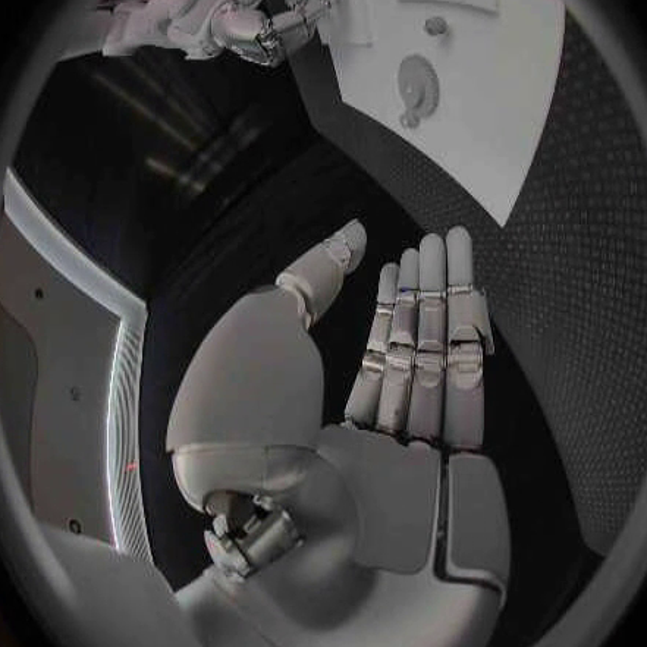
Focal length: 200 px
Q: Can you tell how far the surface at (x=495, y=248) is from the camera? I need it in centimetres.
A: 18.2
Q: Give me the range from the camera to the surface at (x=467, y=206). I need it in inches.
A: 7.8
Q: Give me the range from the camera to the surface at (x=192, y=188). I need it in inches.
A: 48.1
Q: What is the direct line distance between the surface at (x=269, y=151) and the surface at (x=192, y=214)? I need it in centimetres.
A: 74.1
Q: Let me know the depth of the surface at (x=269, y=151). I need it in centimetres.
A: 135.2
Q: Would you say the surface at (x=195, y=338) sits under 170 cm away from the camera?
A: Yes.
